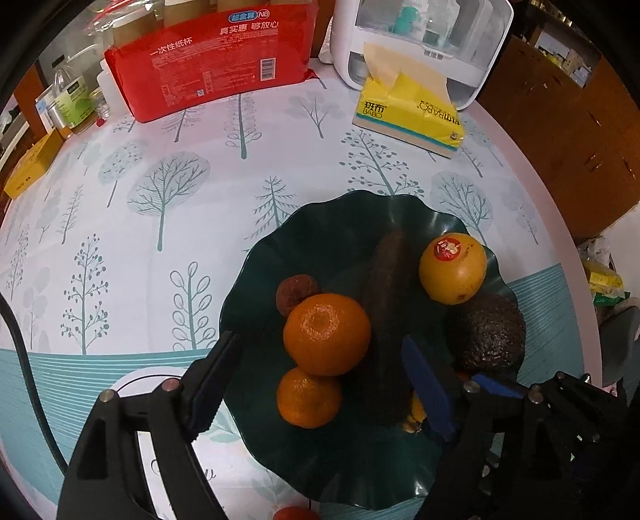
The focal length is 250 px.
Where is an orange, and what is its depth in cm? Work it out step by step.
Pixel: (327, 329)
Edge pixels: (294, 360), (362, 308)
Span in pixels = √((362 − 294)² + (360 − 308)²) = 86 px
Real span ≈ 4.4 cm
Depth = focal length × real span / span in pixels = 250 × 4.4 / 86 = 12.8 cm
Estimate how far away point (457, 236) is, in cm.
15.3
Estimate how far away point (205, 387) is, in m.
0.073
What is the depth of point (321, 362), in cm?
11.7
